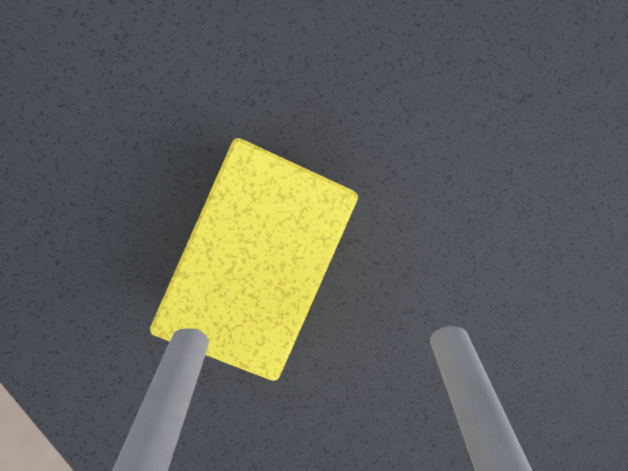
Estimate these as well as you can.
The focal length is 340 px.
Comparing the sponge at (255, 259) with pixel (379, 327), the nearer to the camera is the sponge at (255, 259).
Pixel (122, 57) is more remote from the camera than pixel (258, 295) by 1.1 in.
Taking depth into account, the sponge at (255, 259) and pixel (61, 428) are 5.9 in apart.
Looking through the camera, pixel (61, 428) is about 7.4 in away.
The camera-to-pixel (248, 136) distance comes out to 7.5 in.
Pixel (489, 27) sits 8.0 in from the camera.
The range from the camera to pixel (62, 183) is 7.2 in.
